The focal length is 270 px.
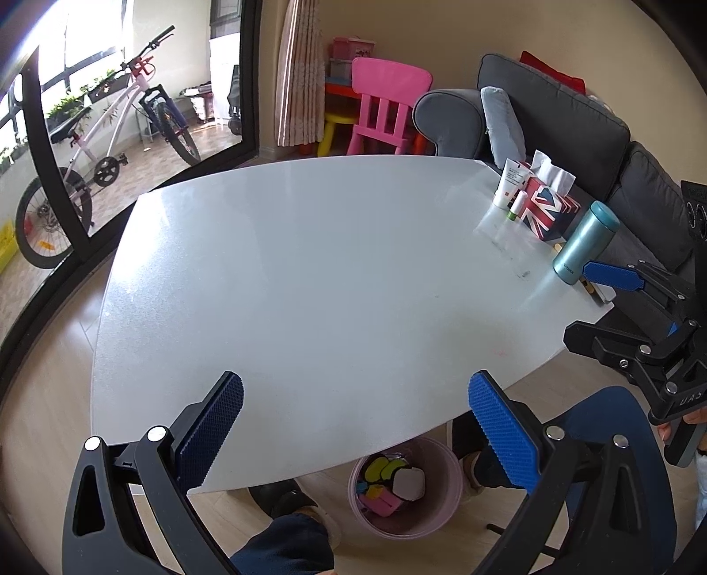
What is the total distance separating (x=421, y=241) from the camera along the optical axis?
397 mm

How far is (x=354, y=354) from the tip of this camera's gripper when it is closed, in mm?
147

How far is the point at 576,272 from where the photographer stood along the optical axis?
1.222 ft

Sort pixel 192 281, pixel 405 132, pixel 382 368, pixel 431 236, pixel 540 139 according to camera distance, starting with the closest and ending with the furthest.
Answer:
pixel 382 368, pixel 192 281, pixel 431 236, pixel 540 139, pixel 405 132

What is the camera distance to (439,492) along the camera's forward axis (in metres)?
0.45

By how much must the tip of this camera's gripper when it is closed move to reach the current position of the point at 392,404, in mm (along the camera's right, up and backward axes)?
(35, -66, -118)

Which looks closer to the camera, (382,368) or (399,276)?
(382,368)

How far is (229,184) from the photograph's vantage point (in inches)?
17.31

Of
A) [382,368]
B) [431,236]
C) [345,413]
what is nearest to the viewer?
[345,413]

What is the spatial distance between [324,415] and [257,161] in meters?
1.57

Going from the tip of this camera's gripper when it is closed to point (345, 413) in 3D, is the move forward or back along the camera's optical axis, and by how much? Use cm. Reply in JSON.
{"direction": "forward", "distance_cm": 10.8}

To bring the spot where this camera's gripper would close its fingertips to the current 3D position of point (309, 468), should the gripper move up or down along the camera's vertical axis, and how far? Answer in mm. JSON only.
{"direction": "down", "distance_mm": 113}

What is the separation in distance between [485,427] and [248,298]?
0.28 metres

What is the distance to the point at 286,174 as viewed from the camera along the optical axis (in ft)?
1.55

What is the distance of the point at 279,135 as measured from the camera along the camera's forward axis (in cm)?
121.0

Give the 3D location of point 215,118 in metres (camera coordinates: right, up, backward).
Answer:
(-1.253, 1.615, -1.776)

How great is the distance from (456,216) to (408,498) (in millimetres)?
601

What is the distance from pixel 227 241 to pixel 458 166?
57.8 centimetres

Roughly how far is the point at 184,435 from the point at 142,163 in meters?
2.25

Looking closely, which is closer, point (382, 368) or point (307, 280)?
point (382, 368)

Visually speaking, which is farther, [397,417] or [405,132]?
[405,132]

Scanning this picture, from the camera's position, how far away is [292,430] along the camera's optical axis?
8.75 inches

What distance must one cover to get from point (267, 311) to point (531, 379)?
882 mm

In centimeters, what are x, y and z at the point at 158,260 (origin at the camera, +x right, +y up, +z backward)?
(-28.7, 5.7, -31.5)

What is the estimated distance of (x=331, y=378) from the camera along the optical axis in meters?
0.26

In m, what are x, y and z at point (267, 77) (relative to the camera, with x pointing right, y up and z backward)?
(-0.468, 1.169, -1.011)

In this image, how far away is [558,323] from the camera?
0.34 meters
